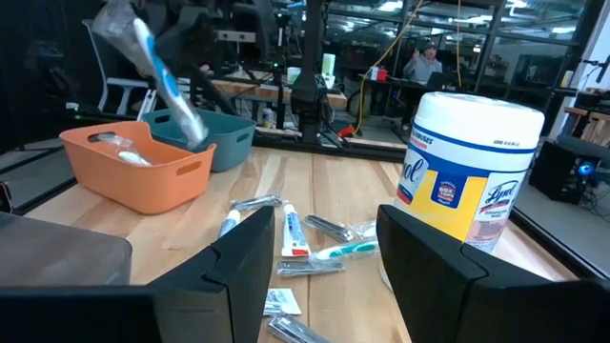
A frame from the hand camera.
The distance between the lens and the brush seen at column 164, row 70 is 29.7cm.
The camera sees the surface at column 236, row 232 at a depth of 8.2cm.
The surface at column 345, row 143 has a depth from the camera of 78.3cm.
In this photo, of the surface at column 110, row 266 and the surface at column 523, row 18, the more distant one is the surface at column 523, row 18.
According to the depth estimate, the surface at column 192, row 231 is 40.1cm from the camera.
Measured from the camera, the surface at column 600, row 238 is 234.4cm away.
